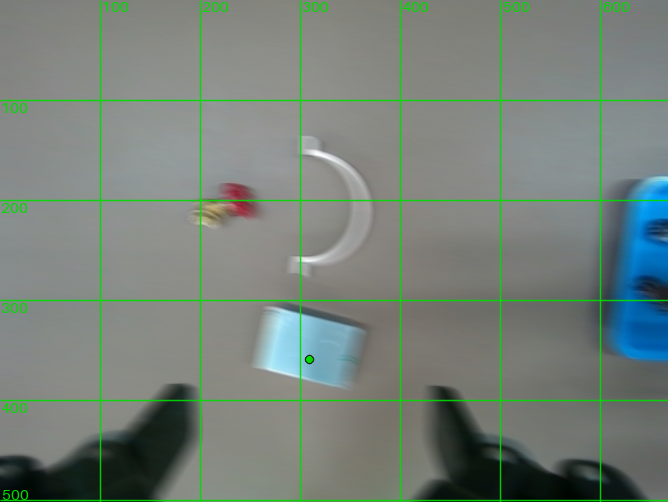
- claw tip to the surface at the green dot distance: 45 cm
